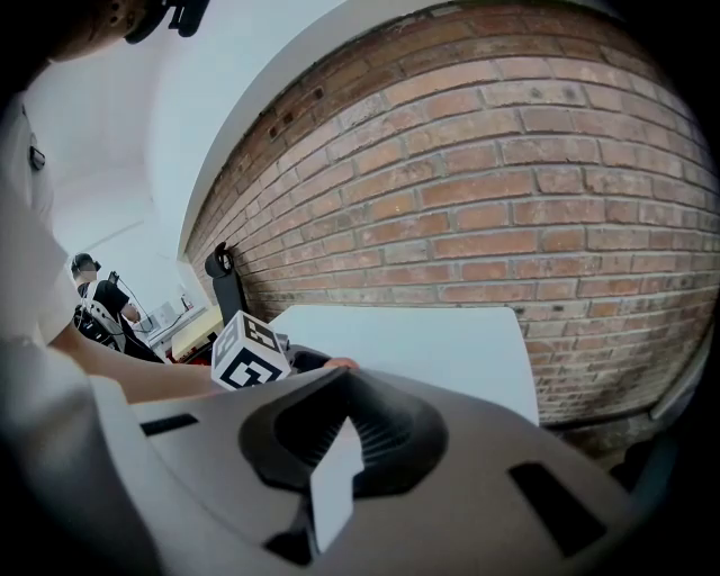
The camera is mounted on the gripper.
What is the depth value of the surface at (467, 153)?
around 9.3 inches
Measure the surface at (260, 174) to the surface at (467, 153), straight line.
around 24.0 inches
How far away does the surface at (478, 183) sit from the point where this was shot?
around 10.0 inches
